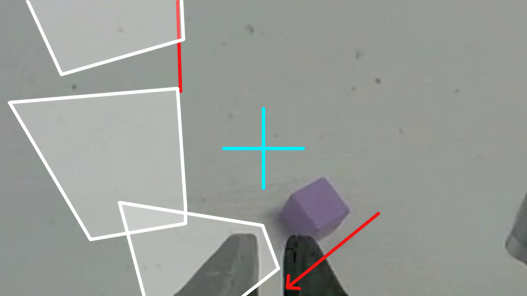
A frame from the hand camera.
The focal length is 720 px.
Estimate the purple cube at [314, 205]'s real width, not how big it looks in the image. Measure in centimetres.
about 4.3cm
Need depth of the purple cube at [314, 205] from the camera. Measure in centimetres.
about 43.6cm
